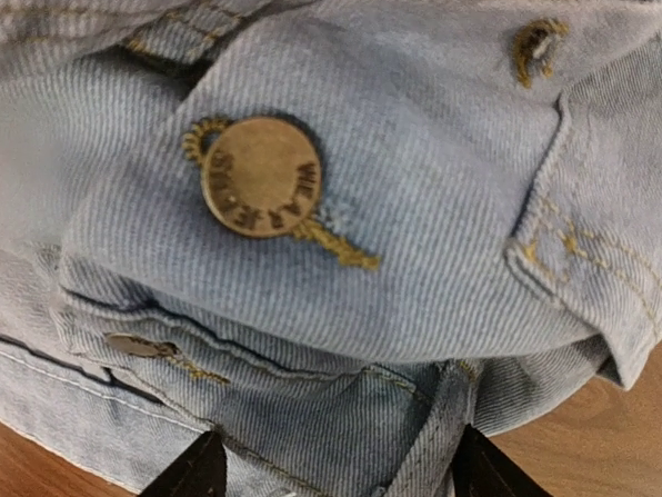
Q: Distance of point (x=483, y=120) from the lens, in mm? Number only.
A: 62
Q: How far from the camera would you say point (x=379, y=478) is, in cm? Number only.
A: 8.1
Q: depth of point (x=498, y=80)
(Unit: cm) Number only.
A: 6.3
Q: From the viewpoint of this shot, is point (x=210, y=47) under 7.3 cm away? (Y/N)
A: Y
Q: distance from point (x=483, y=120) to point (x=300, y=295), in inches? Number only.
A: 1.8
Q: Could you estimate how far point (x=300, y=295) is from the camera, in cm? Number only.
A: 6.0
